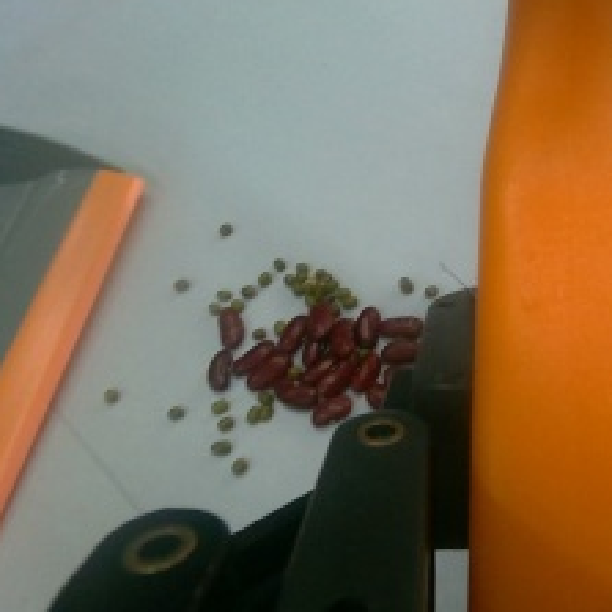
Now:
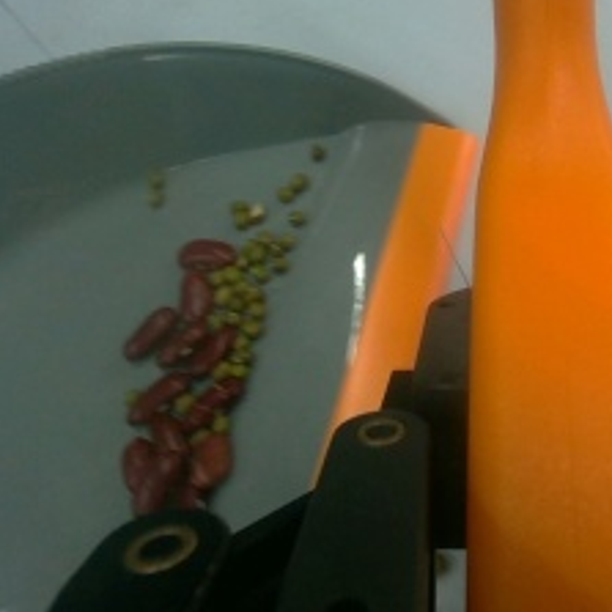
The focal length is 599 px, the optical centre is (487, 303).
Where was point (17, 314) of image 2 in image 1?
out of view
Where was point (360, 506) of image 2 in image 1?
on the gripper
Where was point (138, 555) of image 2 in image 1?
on the gripper
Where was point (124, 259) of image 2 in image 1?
out of view
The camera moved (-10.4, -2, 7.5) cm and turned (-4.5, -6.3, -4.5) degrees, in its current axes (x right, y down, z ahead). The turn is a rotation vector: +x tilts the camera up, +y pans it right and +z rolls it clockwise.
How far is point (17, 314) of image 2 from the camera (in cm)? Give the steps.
Match in image 1: out of view, so can't triangulate
Estimated depth ≈ 17.0 cm
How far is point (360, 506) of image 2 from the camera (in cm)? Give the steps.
Match in image 1: it moves with the camera, so can't triangulate
Estimated depth ≈ 6.0 cm
